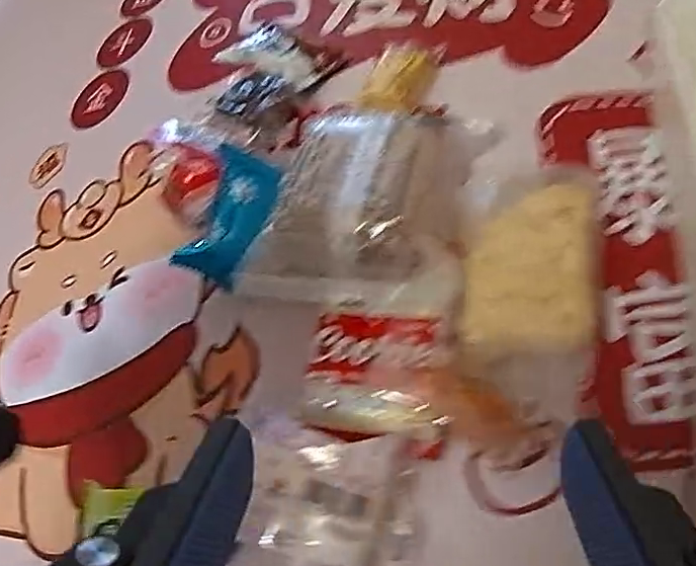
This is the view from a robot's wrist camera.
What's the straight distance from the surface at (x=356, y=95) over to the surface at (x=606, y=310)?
202 mm.
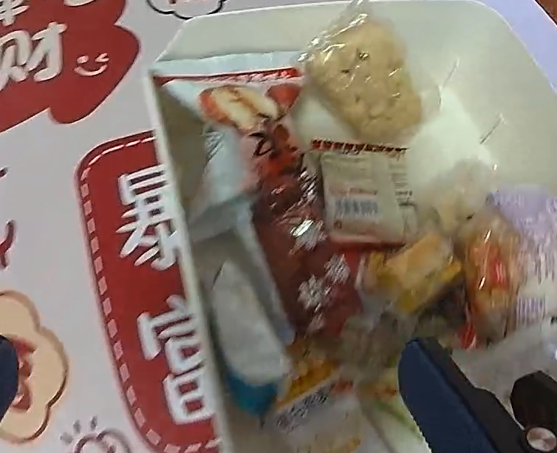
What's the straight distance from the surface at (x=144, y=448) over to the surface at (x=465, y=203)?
221 mm.
